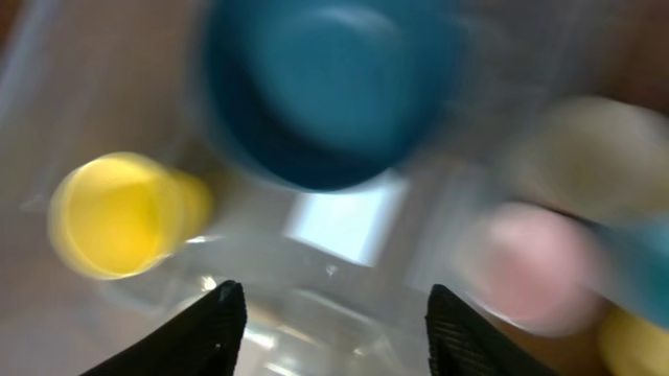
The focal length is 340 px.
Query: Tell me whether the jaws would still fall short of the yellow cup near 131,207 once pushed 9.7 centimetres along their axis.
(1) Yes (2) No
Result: (1) Yes
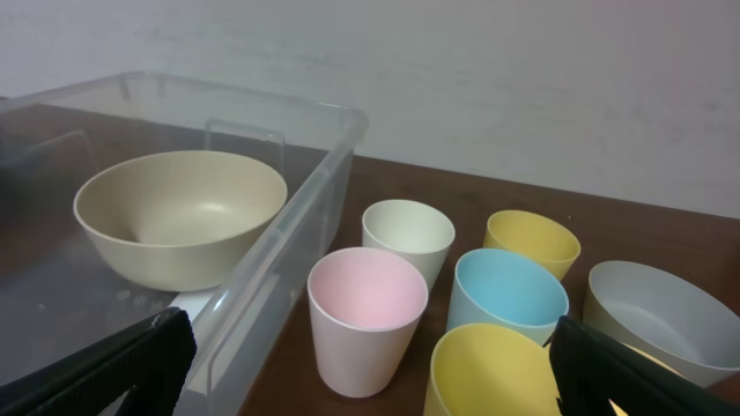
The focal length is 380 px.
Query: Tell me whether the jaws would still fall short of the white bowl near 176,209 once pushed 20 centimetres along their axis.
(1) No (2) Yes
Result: (2) Yes
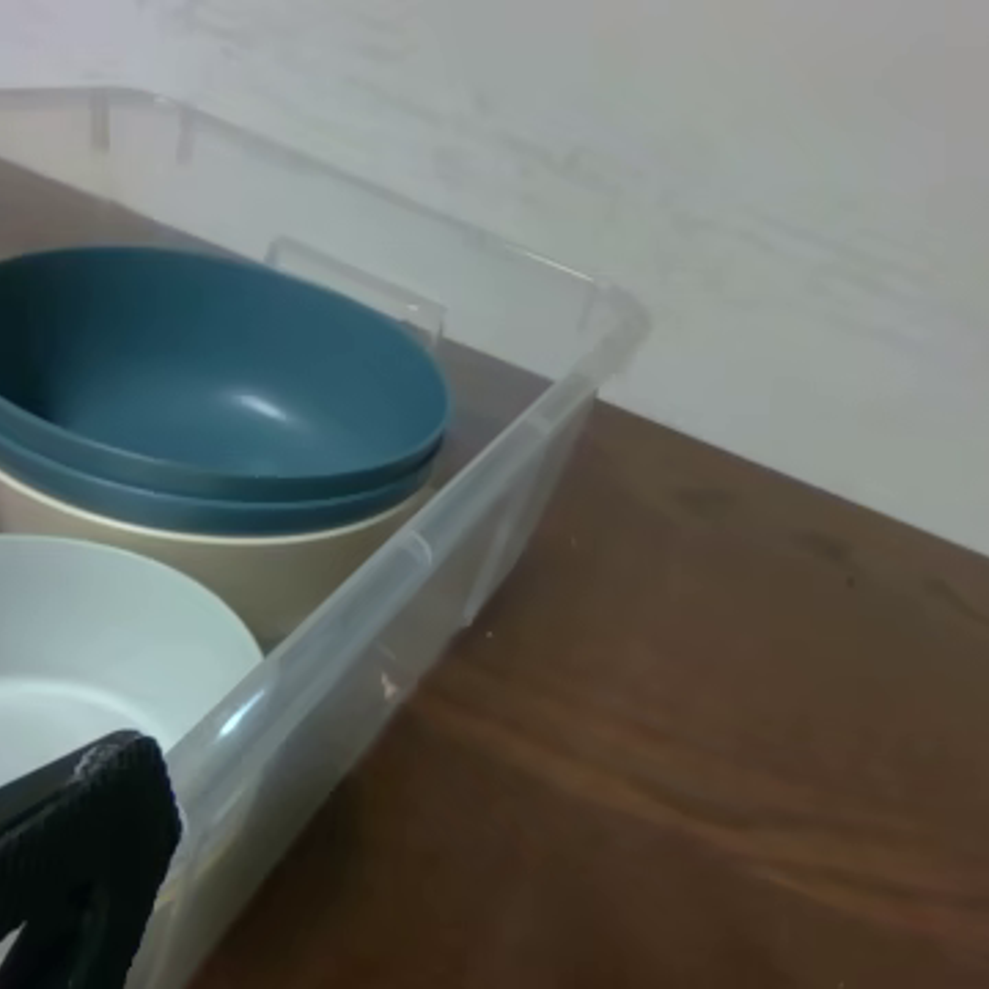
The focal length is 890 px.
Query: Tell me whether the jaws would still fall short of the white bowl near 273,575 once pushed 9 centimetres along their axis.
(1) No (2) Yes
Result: (2) Yes
